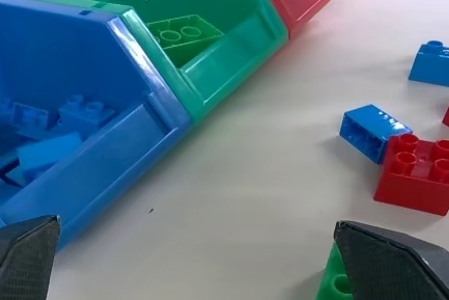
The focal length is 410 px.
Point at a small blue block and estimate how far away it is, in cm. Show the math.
Position in the image: (443, 65)
Opposite edges: (438, 84), (445, 47)
Apparent size = sqrt((445 - 438)^2 + (84 - 47)^2) = 38 px
Real size ≈ 2.4 cm
Depth = focal length * real size / apparent size = 410 * 2.4 / 38 = 25.9 cm
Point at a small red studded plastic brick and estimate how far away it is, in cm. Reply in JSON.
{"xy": [420, 179], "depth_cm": 18.7}
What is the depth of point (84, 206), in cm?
17.2
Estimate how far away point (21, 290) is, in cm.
7.5
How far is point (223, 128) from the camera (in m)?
0.262
